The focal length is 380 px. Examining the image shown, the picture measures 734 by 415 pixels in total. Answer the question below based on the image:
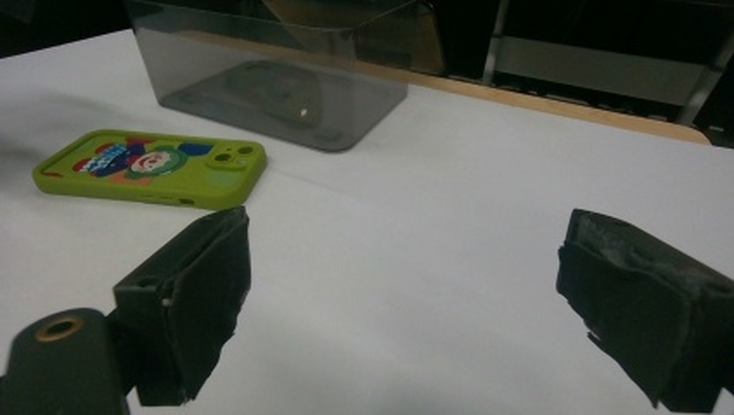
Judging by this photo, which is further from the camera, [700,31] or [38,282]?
[700,31]

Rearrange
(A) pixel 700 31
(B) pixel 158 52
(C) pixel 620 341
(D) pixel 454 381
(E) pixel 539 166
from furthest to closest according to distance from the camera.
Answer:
(A) pixel 700 31 → (B) pixel 158 52 → (E) pixel 539 166 → (D) pixel 454 381 → (C) pixel 620 341

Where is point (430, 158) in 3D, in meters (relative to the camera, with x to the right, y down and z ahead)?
(0.054, -0.041, 0.317)

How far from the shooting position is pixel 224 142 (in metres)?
0.300

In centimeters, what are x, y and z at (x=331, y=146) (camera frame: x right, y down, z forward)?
(-2.9, -5.0, 31.2)

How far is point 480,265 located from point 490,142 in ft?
0.516

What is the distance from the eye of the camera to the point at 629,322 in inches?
2.79

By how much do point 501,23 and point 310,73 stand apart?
1.534 meters

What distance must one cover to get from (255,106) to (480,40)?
60.40 inches

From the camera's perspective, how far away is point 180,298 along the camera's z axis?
0.063m

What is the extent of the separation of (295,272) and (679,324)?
0.181 meters

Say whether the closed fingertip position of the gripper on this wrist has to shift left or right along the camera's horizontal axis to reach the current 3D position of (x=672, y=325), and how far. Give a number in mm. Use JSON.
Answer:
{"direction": "right", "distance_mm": 42}

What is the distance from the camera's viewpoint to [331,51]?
263 mm

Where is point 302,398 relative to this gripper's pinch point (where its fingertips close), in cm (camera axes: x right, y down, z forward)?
(-3.6, 7.5, 4.8)

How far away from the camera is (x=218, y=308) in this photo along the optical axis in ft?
0.249

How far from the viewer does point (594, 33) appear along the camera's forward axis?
153.9 centimetres

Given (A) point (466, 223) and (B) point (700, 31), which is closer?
(A) point (466, 223)

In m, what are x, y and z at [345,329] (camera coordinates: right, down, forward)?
(-0.010, 0.061, 0.187)

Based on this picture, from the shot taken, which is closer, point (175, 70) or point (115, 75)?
point (175, 70)

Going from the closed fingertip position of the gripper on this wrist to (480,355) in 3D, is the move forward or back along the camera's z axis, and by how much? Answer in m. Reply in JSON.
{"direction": "forward", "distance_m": 0.066}

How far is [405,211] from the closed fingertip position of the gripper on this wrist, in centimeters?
15.0

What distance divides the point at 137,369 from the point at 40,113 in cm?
42.1

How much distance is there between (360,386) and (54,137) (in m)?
0.343

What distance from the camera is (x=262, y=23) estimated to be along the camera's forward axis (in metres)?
0.272

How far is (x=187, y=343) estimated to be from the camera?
2.57 inches

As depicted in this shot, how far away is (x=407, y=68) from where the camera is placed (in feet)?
1.269

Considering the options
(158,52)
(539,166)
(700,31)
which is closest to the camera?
(539,166)
